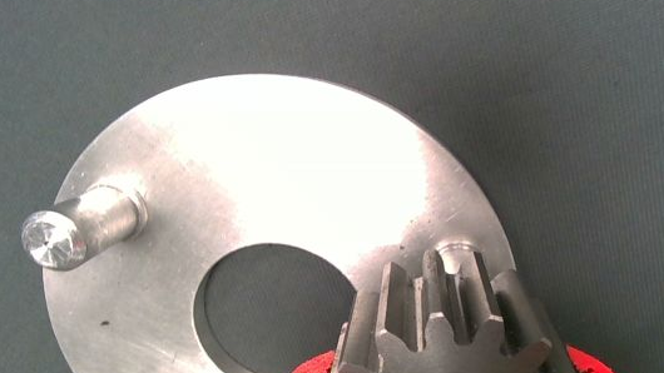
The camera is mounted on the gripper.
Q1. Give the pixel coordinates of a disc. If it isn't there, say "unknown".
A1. column 248, row 180

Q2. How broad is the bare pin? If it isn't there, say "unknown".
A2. about 14 mm

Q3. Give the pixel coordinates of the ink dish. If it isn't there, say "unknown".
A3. unknown

